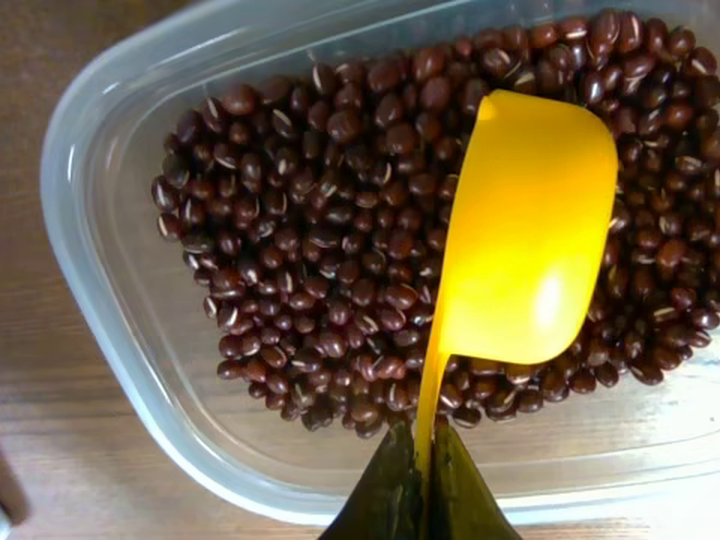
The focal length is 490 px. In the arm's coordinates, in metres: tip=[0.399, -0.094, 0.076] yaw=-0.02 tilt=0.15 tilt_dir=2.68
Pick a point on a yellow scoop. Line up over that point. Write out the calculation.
Yellow scoop: pixel (540, 167)
Spot straight below the gripper: (446, 356)
Gap right in the image ≈ 0.019 m
Gap up in the image ≈ 0.051 m
Image right, in the arm's axes = (cos(yaw), sin(yaw)) = (cos(-0.02), sin(-0.02)) = (1.000, -0.020)
Image up, in the arm's axes = (-sin(yaw), cos(yaw)) = (0.020, 1.000)
Move = gap right × image right + gap up × image up = 0.019 × (1.000, -0.020) + 0.051 × (0.020, 1.000) = (0.020, 0.051) m
Target = tip + move = (0.399, -0.094) + (0.020, 0.051) = (0.419, -0.043) m
Distance to move = √(0.020² + 0.051²) = 0.055 m
Already lined up (within 0.02 m)? 0.055 ≥ 0.02, so no
